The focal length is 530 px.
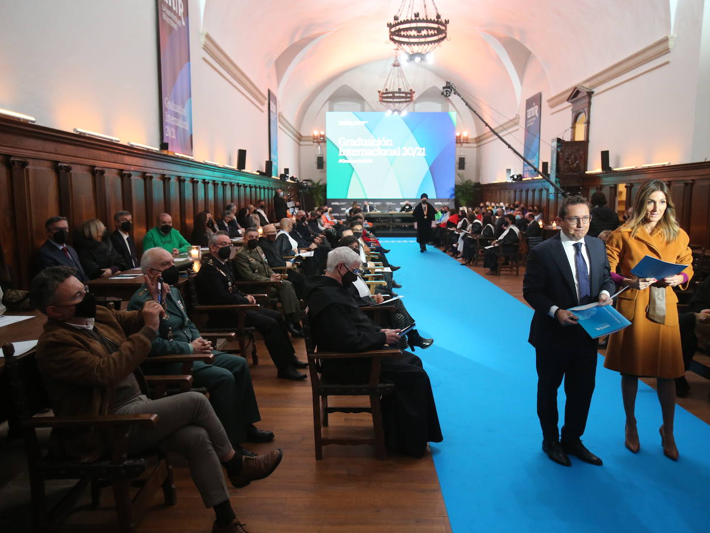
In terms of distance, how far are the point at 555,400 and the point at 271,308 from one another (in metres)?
3.11

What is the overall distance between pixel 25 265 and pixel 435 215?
12828mm

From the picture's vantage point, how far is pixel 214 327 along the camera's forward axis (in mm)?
4162

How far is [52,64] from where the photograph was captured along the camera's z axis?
482 cm

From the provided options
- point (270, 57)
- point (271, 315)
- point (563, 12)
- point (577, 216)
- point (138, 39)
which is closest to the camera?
point (577, 216)

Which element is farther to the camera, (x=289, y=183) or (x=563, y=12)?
(x=289, y=183)

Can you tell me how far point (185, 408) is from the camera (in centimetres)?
221

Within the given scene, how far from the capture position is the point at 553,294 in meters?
2.76

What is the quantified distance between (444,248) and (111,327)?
42.6ft

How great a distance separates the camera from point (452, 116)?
72.6ft

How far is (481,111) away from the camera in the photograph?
2251cm

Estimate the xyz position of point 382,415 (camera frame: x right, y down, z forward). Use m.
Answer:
(0.16, 0.87, 3.06)

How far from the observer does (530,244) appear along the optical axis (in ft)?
33.7

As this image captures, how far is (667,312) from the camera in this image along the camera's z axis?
2.84 meters

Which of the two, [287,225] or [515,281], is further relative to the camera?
[515,281]

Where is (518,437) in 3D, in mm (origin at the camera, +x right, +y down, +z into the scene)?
(1015, 1059, 3242)

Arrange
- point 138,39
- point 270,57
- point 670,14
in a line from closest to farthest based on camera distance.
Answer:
1. point 138,39
2. point 670,14
3. point 270,57

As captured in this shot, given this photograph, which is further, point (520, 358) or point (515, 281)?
point (515, 281)

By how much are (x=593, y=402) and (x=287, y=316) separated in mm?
2956

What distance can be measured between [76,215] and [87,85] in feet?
4.57

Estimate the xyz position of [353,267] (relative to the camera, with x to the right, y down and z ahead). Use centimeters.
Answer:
(-1, 0, 308)

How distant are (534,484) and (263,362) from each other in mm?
2694

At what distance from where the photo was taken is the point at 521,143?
18380mm
